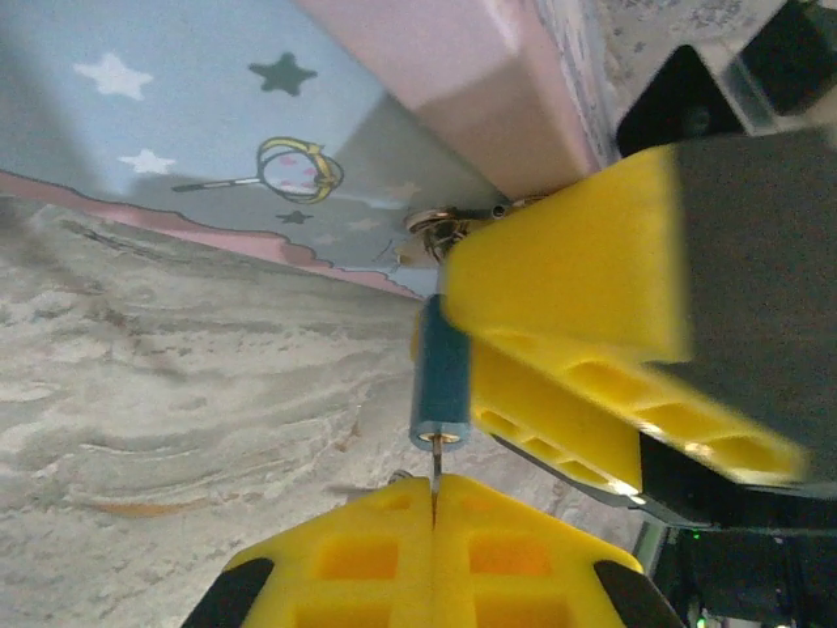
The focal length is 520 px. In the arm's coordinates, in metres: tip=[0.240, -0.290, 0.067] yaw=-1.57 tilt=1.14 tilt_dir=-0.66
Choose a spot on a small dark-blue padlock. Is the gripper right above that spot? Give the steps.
Small dark-blue padlock: at (440, 373)
Spot straight below the gripper: (252, 506)
Gap right in the image: about -0.008 m, after correcting for the viewing angle (in raw pixels, the point is right of the landing spot)
Gap up in the image: about 0.022 m
Image right, in the arm's axes = (cos(yaw), sin(yaw)) = (cos(-1.57), sin(-1.57)) = (0.001, -1.000)
Image up, in the arm's axes = (-sin(yaw), cos(yaw)) = (1.000, 0.001)
Move = gap right * image right + gap up * image up = -0.008 * (0.001, -1.000) + 0.022 * (1.000, 0.001) = (0.022, 0.008) m
New position = tip + move = (0.240, -0.290) + (0.022, 0.008) = (0.262, -0.282) m
Length of the move = sqrt(0.022^2 + 0.008^2) = 0.023 m
Lined up (within 0.02 m)? 0.023 >= 0.02, so no
